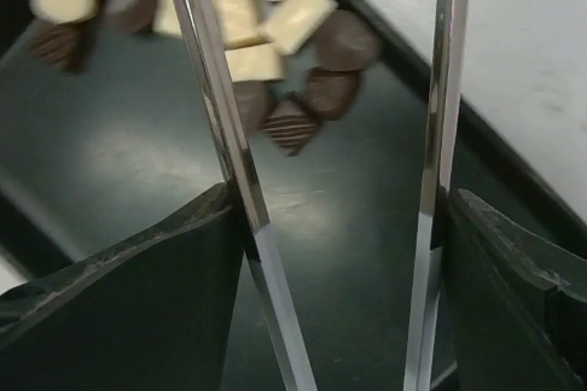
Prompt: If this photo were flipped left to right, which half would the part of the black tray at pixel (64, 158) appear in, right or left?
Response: Right

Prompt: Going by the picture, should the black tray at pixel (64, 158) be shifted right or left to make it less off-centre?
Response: Right

